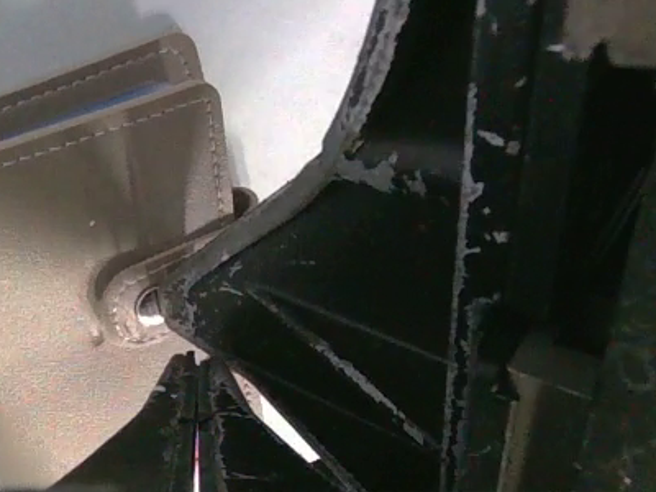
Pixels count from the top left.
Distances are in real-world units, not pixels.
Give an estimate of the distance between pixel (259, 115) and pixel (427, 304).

0.086 m.

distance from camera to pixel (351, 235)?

0.104 m.

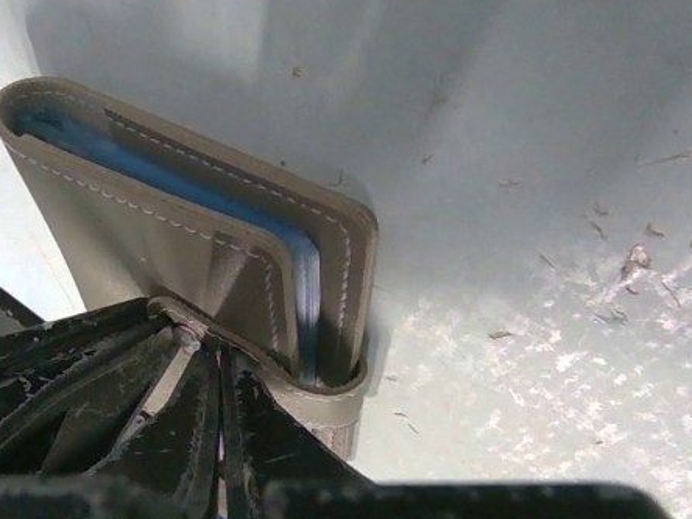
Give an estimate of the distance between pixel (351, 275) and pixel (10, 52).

0.078 m.

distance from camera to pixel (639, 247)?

0.083 m.

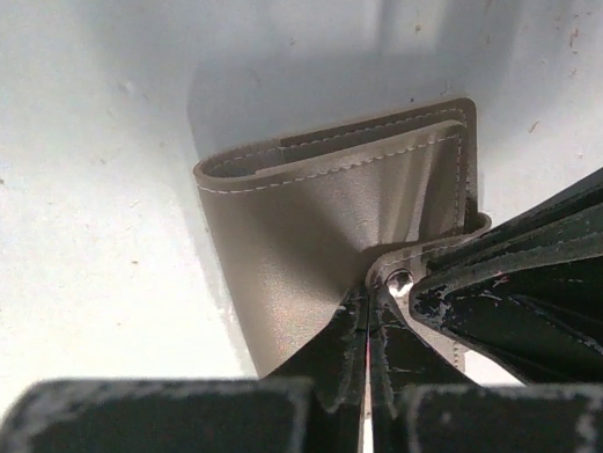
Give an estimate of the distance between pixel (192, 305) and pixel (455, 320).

0.079 m.

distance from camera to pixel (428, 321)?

0.138 m.

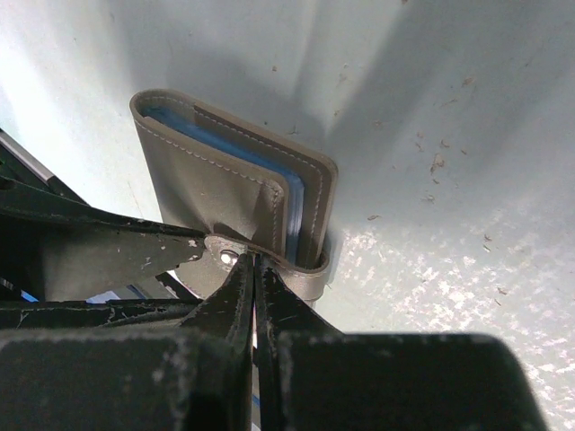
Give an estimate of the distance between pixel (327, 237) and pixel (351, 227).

0.013 m.

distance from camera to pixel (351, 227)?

0.130 m.

